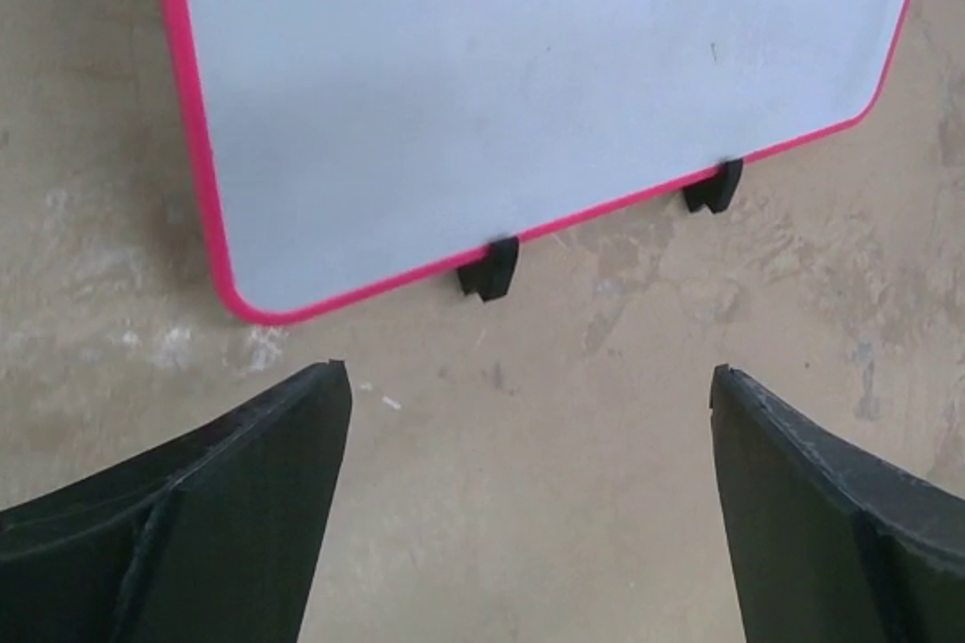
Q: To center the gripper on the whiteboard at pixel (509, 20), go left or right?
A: Left, judging by the image.
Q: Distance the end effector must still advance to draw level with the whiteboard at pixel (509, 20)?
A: Still 16.4 centimetres.
